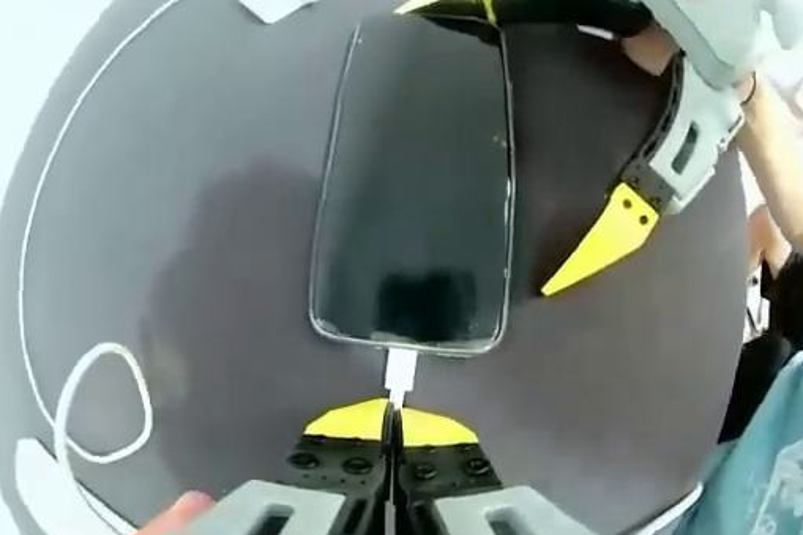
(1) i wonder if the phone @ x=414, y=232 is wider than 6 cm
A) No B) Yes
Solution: B) Yes
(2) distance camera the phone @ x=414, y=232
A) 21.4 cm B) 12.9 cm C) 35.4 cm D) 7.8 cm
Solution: B) 12.9 cm
